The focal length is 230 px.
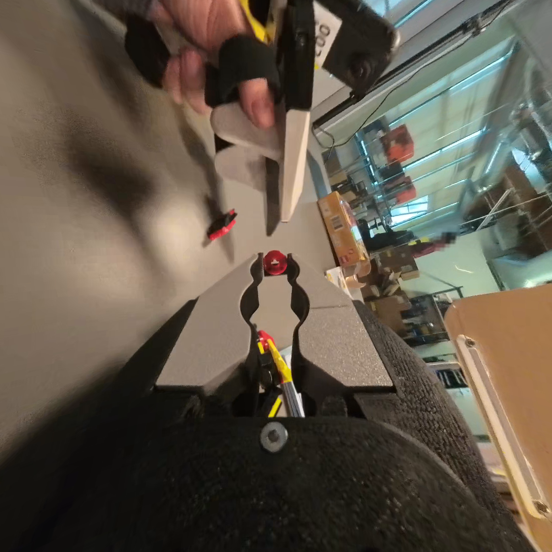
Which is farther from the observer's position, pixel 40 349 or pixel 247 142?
pixel 247 142

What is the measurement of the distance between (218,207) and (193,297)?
93 mm

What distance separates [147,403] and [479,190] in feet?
22.26

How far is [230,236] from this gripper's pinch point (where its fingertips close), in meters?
0.07

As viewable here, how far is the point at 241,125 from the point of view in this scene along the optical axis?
0.467 feet

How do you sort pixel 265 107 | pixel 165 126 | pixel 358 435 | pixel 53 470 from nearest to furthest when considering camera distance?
pixel 358 435, pixel 53 470, pixel 265 107, pixel 165 126

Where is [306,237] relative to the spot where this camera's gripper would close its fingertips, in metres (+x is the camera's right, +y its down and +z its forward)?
(0.050, -0.051, 0.230)

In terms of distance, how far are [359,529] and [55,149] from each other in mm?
175

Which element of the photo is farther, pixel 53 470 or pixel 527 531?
pixel 527 531

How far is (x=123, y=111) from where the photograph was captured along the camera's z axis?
15.3 centimetres

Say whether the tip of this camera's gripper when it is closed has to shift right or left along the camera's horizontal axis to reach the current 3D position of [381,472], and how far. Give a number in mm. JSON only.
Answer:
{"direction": "right", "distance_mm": 21}

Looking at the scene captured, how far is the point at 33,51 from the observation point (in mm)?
118

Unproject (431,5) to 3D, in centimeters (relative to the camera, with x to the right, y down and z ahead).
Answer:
(161.6, -280.8, 240.8)

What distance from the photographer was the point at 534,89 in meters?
2.70

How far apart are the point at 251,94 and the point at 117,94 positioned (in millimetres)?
93

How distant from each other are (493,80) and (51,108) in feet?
17.81

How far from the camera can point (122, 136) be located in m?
0.15

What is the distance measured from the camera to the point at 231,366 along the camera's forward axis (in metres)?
0.07

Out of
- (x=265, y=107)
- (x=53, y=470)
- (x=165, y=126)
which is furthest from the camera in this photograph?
(x=165, y=126)

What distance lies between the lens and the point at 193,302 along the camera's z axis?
95 millimetres

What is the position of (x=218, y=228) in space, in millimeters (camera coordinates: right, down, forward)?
(-45, -37, 183)

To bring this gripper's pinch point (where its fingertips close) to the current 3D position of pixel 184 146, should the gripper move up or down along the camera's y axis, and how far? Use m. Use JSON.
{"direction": "up", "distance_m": 0.094}

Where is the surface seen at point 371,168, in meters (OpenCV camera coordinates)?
(1.868, -2.092, 4.525)

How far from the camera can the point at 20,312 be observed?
8.6 cm

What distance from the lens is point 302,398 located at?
0.21 meters

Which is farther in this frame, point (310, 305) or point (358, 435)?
point (310, 305)

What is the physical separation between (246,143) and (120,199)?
8.1 centimetres
